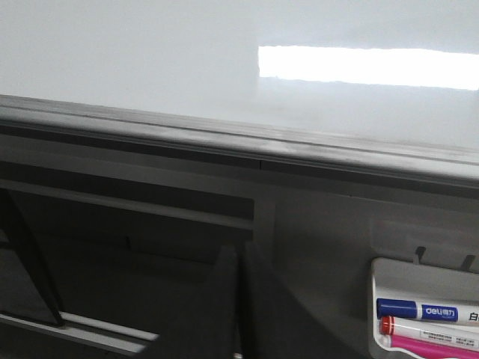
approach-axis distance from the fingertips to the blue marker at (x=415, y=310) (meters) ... 0.153
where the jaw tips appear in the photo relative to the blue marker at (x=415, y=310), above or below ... above
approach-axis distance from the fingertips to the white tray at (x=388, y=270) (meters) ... 0.187
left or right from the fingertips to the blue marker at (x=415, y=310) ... right
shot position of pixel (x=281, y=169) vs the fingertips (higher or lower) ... higher
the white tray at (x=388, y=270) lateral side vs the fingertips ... right
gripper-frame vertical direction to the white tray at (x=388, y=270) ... down
